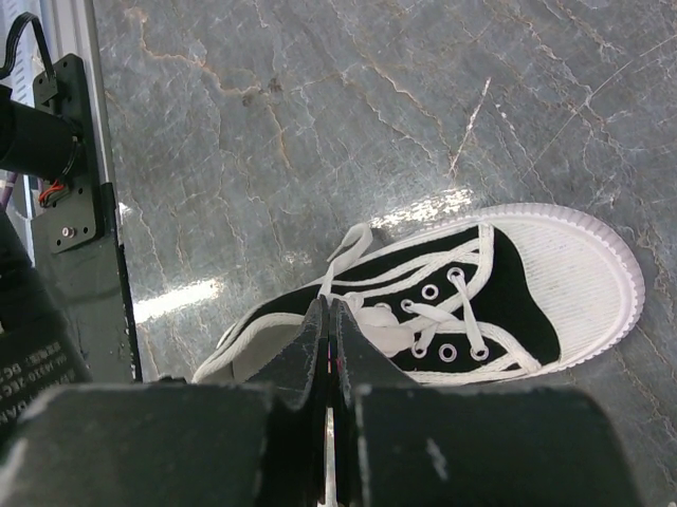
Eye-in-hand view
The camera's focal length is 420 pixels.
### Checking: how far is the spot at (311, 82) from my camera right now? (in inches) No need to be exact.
About 12 in

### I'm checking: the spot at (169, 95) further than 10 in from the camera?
Yes

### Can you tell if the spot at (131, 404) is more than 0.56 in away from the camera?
Yes

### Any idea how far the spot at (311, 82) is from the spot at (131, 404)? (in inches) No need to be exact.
About 12 in

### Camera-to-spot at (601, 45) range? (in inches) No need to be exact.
About 9 in

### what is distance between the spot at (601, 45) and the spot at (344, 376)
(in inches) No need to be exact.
About 10 in

